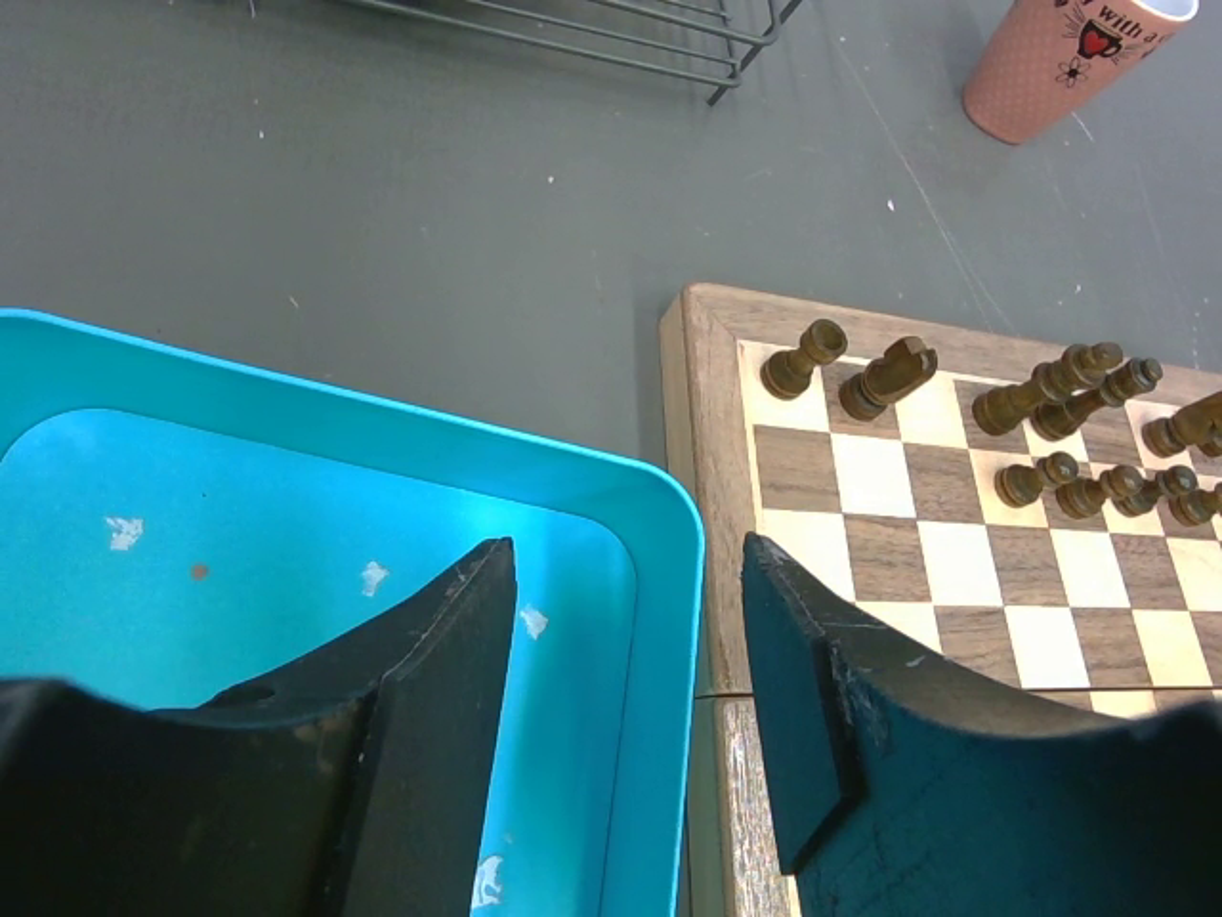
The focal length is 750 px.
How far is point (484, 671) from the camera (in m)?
0.117
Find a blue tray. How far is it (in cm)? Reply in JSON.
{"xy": [214, 514], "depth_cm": 21.2}
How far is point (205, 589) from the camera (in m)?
0.205
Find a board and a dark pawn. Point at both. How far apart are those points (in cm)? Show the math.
Board: at (1083, 612), depth ≈ 27.1 cm
Dark pawn: at (1020, 482), depth ≈ 27.2 cm
Difference in the image plane ≈ 5.3 cm
Depth difference = 27.2 − 27.1 = 0.1 cm
Distance = √(difference in the image plane² + depth difference²) = √(5.3² + 0.1²) = 5.3 cm
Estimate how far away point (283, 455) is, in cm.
22.4
